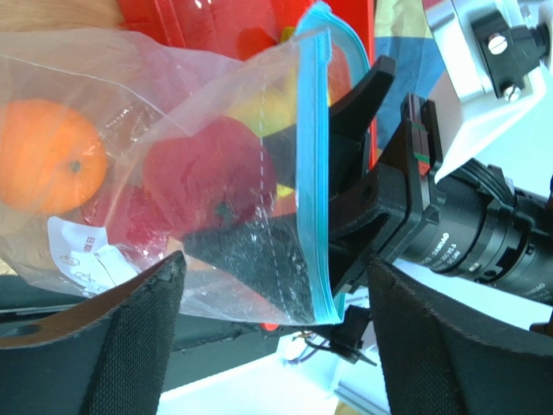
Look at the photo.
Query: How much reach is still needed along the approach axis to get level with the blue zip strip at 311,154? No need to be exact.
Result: Close to 2 cm.
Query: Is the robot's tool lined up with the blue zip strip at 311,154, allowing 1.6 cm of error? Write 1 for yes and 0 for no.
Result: 0
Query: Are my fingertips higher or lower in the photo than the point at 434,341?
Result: In the photo, the fingertips appear higher than the point at 434,341.
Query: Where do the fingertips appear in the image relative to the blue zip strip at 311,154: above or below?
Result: In the image, the fingertips are below the blue zip strip at 311,154.
